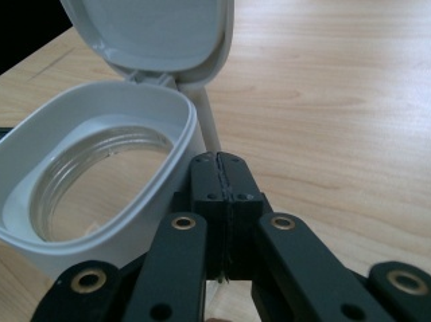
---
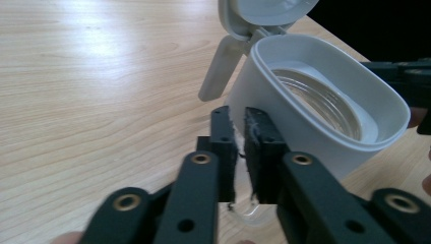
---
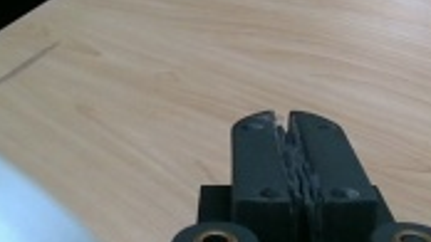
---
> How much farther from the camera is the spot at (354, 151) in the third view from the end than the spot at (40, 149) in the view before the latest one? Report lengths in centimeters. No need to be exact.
6
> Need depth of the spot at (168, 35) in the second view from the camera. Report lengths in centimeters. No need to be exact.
28
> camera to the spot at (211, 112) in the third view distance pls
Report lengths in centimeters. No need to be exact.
36
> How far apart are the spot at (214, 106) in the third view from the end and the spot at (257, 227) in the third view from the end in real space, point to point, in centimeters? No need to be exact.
21
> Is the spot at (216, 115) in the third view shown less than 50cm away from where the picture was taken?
Yep.
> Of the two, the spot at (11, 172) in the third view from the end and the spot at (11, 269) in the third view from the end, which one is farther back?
spot at (11, 269) in the third view from the end
